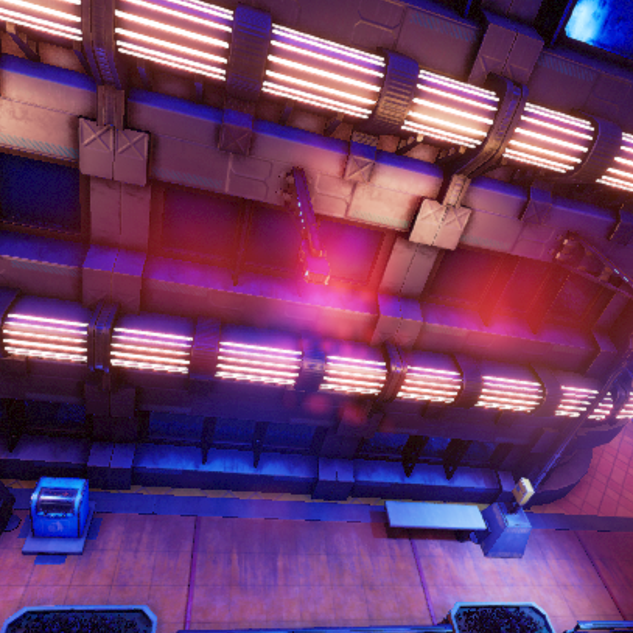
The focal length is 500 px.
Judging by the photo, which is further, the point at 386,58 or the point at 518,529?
the point at 518,529

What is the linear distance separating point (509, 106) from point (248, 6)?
347 cm

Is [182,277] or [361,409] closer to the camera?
[182,277]

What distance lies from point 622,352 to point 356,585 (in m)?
7.51

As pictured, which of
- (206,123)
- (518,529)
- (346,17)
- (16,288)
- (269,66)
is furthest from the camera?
(518,529)

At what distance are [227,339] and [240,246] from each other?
1.60m

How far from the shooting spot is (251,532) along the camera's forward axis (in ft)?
35.5

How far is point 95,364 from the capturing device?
27.0ft

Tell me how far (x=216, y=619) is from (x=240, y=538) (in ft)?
5.68

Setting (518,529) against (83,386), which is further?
(518,529)

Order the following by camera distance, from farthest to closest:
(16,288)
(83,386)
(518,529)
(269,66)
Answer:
(518,529)
(83,386)
(16,288)
(269,66)

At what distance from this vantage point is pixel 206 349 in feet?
27.2

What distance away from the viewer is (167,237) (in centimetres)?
882

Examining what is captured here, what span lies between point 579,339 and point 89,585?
1089 cm

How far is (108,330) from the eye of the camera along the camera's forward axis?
788 centimetres

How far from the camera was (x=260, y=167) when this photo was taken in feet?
24.9

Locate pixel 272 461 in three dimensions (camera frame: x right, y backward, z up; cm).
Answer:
(-100, -1169, -346)

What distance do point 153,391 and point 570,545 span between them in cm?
1122

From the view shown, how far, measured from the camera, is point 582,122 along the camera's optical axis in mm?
6983

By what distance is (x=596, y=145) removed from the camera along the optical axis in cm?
688

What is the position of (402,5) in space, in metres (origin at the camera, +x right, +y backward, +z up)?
(1.13, -6.62, 4.00)

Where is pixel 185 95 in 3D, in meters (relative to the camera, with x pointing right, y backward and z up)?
(-1.77, -7.13, 3.01)

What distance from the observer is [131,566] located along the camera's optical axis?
31.7 ft
